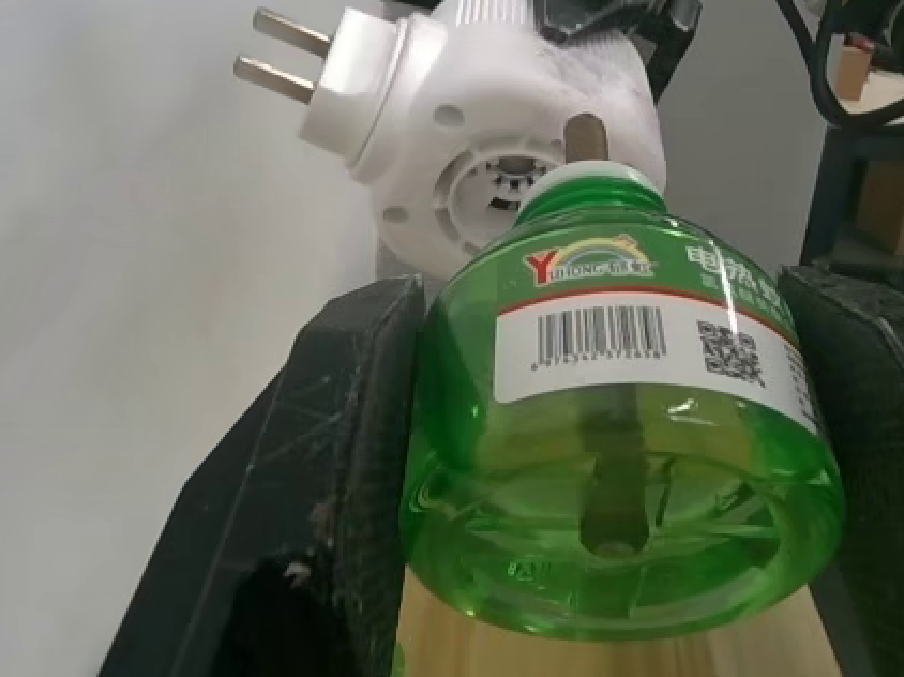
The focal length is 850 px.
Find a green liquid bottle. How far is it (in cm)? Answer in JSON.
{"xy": [568, 498], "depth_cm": 7.4}
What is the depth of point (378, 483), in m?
0.069
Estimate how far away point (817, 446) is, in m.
0.072
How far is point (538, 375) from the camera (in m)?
0.070
